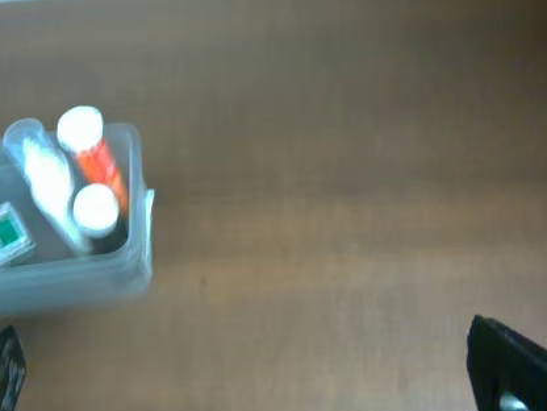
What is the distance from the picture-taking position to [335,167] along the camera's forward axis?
471 mm

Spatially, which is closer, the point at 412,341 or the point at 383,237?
the point at 412,341

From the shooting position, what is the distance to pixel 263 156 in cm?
47.7

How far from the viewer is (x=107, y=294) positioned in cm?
37.5

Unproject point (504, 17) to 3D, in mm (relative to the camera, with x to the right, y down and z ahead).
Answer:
(313, -256, 607)

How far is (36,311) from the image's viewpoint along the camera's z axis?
37.9 centimetres

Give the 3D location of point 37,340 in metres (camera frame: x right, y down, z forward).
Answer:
(-0.213, 0.122, 0.366)

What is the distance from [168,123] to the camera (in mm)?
498

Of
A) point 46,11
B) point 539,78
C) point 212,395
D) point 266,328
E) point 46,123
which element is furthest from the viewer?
point 46,11

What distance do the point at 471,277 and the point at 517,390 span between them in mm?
364

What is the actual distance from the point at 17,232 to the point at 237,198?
219 mm

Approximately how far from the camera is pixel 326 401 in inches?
13.97

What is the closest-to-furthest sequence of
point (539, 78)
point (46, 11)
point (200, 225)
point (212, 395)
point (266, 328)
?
point (212, 395) → point (266, 328) → point (200, 225) → point (539, 78) → point (46, 11)

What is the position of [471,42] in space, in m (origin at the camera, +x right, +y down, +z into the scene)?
(0.257, -0.213, 0.579)

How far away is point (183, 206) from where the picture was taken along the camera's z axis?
0.440 metres

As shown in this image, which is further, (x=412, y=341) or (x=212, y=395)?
(x=412, y=341)

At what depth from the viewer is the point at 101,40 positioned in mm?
574

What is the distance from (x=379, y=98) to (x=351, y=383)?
0.326 m

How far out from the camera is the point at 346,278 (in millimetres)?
408

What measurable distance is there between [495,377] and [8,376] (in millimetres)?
91

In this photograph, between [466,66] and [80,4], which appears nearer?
[466,66]

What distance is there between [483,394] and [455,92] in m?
0.509

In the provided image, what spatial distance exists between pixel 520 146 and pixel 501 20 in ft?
0.726
